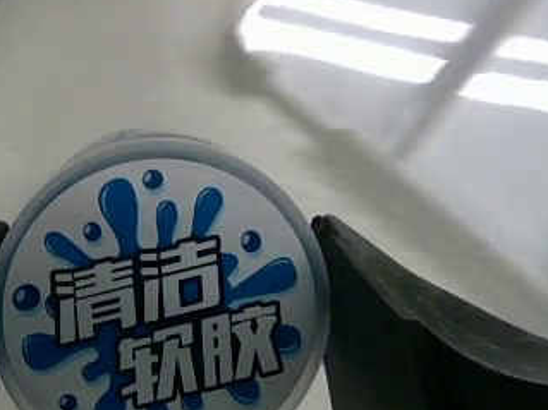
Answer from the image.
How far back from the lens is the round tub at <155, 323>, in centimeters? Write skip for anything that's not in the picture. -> 11.8 centimetres.
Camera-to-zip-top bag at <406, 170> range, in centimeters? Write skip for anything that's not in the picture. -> skip
